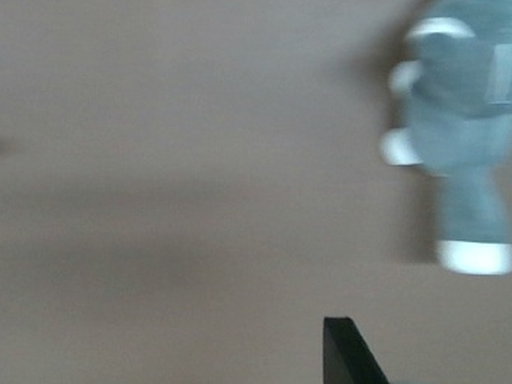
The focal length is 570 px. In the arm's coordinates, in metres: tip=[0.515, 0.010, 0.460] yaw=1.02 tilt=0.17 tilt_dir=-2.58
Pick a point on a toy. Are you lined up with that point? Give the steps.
Toy: at (490, 40)
Where the gripper would land: (245, 158)
Offset right in the picture ≈ 0.201 m
Offset up in the picture ≈ 0.110 m
Picture right, in the arm's axes = (cos(yaw), sin(yaw)) = (cos(1.02), sin(1.02)) = (0.523, 0.852)
Picture up, in the arm's axes = (-sin(yaw), cos(yaw)) = (-0.852, 0.523)
Move = offset right × picture right + offset up × picture up = 0.201 × (0.523, 0.852) + 0.110 × (-0.852, 0.523) = (0.011, 0.229) m
New position = tip + move = (0.515, 0.010) + (0.011, 0.229) = (0.526, 0.239) m
Distance to move = √(0.011² + 0.229²) = 0.229 m
Lined up (within 0.02 m)? 0.229 ≥ 0.02, so no
